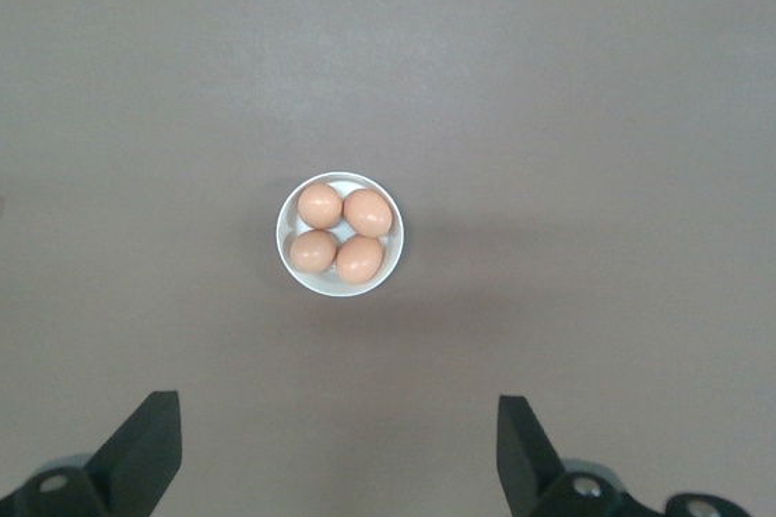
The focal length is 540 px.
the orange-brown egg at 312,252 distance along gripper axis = 34.5cm.
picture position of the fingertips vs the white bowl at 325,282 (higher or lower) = Lower.
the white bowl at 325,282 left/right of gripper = Left.
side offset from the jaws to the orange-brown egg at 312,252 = Left 4.9cm.
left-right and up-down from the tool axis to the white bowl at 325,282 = Left 3.9cm / down 5.3cm.
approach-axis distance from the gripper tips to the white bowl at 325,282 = 36.6cm.
